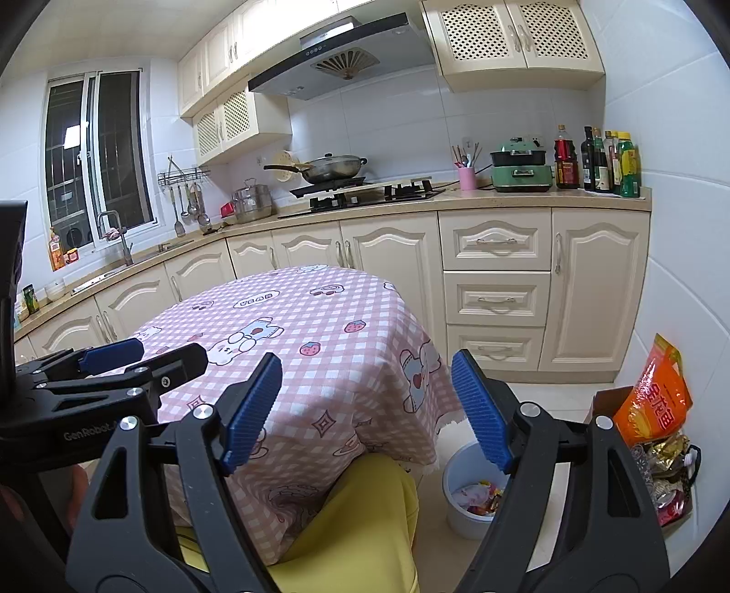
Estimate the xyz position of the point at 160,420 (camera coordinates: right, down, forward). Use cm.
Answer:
(-22.1, 15.0, 21.2)

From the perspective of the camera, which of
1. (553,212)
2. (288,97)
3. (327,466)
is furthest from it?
(288,97)

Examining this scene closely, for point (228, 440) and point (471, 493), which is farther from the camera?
point (471, 493)

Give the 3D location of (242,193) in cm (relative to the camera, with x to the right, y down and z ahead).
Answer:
(-83.5, -58.2, 169.1)

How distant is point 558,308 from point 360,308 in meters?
0.838

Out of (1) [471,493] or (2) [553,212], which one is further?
(2) [553,212]

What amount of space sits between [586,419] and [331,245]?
121.4cm

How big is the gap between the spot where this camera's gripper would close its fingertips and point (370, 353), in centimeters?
17.6

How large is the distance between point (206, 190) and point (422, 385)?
7.233ft

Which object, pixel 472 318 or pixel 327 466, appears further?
pixel 472 318

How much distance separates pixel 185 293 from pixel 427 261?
1203 millimetres

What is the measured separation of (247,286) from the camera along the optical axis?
0.618 metres

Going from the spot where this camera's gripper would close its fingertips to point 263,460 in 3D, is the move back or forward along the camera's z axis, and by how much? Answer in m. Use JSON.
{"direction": "forward", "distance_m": 0.082}

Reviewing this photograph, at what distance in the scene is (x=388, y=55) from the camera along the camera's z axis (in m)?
1.083

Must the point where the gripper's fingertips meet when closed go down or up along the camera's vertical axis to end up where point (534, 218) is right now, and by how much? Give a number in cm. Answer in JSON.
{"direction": "up", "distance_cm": 24.0}

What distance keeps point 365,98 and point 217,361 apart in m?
1.594

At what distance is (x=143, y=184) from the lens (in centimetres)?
145.2

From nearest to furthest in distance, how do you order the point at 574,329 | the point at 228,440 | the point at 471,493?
the point at 228,440 → the point at 471,493 → the point at 574,329

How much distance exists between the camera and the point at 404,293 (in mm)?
1123

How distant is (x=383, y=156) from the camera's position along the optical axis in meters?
1.494

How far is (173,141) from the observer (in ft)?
5.118

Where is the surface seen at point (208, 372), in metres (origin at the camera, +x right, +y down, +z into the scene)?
(-0.197, 0.114, 0.298)

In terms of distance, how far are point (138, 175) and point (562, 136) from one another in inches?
99.80

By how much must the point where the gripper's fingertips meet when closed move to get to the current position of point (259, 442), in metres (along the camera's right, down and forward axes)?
(-0.095, 0.105, 0.075)

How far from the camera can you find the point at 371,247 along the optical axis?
1107 mm

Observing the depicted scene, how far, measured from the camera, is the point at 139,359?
158 mm

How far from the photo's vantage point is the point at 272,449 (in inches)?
8.44
